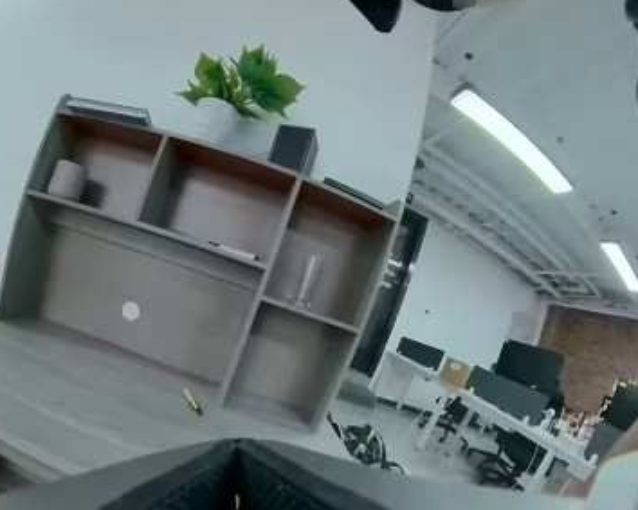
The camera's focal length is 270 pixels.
Q: From where this photo was taken, how far away is the yellow pen at [191, 400], in metres?
A: Around 0.47 m.
Q: For the spot at [255, 426] and the spot at [291, 182], which is farther from the camera?
A: The spot at [291, 182] is more distant.
Q: Could you estimate how far the spot at [40, 182] is from the camera, in metres?
A: The depth is 0.44 m.
